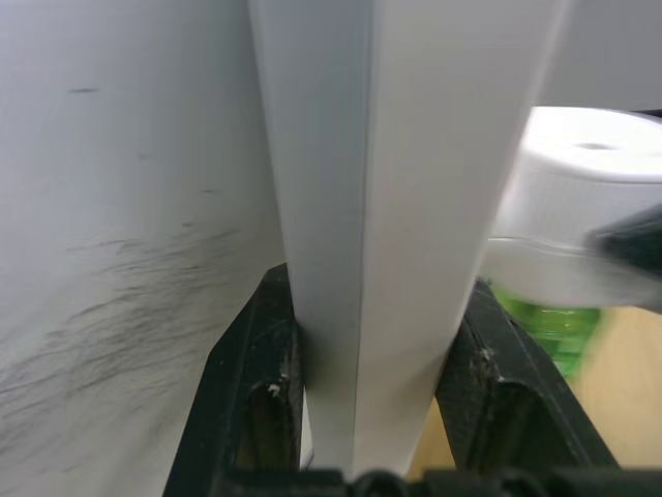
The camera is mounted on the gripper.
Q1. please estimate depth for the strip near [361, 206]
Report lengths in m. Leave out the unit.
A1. 0.052

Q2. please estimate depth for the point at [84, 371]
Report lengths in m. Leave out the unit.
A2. 0.080

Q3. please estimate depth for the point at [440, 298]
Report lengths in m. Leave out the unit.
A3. 0.062

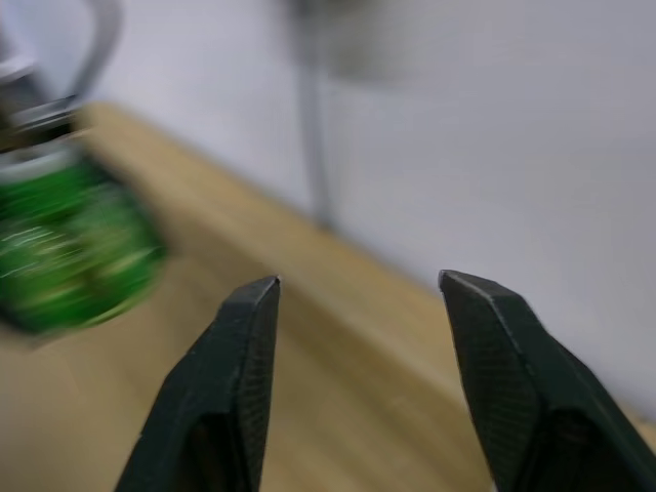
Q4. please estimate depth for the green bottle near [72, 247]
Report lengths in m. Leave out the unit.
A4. 0.118

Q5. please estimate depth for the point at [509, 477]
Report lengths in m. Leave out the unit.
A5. 0.067

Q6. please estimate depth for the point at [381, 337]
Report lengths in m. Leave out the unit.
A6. 0.232

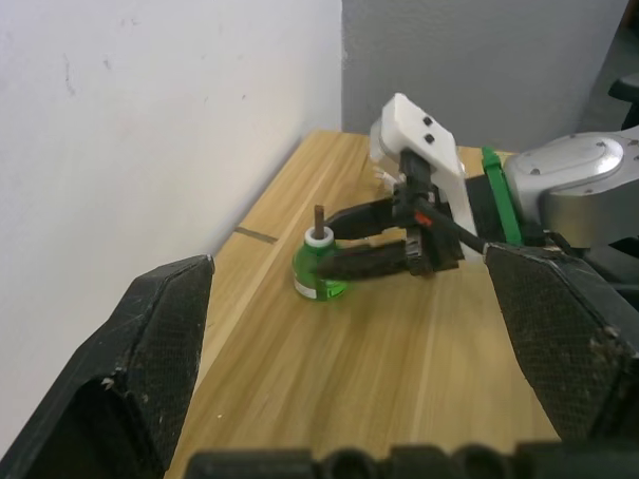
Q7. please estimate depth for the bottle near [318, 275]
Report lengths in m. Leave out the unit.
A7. 0.305

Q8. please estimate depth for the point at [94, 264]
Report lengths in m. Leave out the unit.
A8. 0.256

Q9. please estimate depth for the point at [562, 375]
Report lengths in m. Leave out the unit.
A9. 0.074

